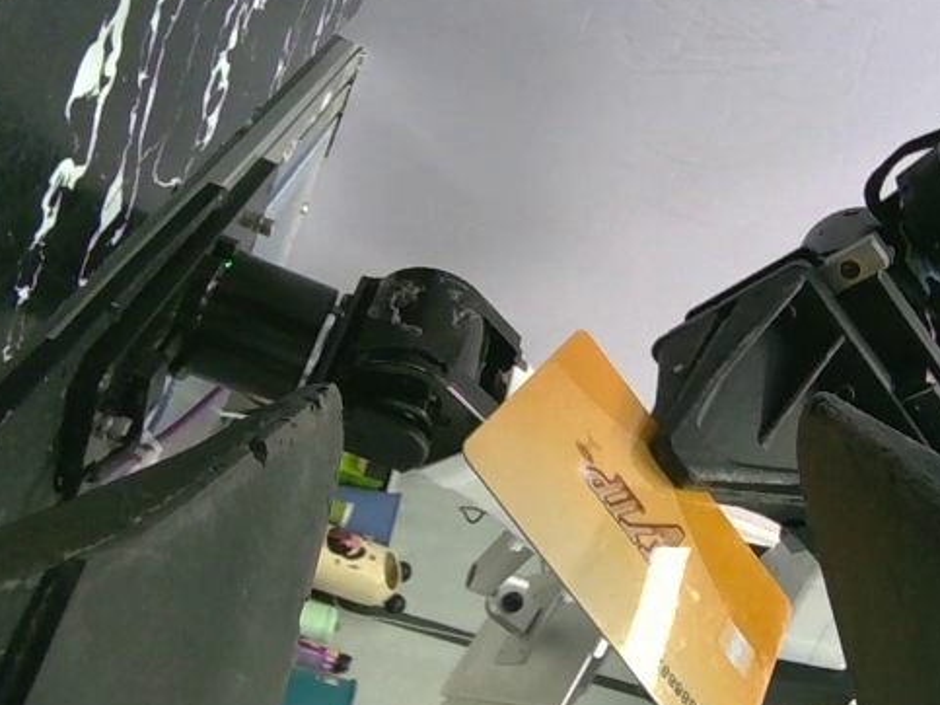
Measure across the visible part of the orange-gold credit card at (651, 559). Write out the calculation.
Actual size ≈ 8.4 cm
Opposite edges: (521, 388), (760, 701)
Size in pixels = √((760 - 521)² + (701 - 388)²) = 394 px
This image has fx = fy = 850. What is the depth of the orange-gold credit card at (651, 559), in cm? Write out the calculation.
Distance from the camera = focal length × actual size / size in pixels = 850 × 8.4 / 394 = 18.1 cm
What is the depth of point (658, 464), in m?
0.191
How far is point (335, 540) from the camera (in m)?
2.927
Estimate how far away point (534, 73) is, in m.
0.612
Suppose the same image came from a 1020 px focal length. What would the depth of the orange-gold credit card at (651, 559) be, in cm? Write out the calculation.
Distance from the camera = focal length × actual size / size in pixels = 1020 × 8.4 / 394 = 21.7 cm
